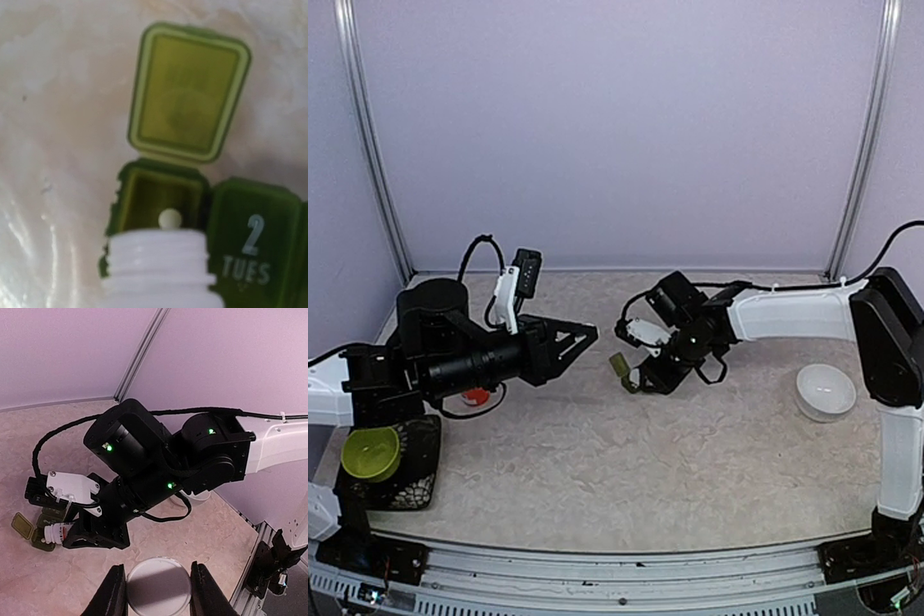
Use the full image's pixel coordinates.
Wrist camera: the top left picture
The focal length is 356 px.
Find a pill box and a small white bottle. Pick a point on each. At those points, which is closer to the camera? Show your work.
Pill box: at (259, 251), depth: about 9.9 cm
Small white bottle: at (161, 285), depth: about 7.9 cm
Comparison: 7.9 < 9.9
Closer to the camera: small white bottle
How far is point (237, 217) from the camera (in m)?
0.102
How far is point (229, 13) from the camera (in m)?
0.133
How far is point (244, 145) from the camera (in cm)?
13.1
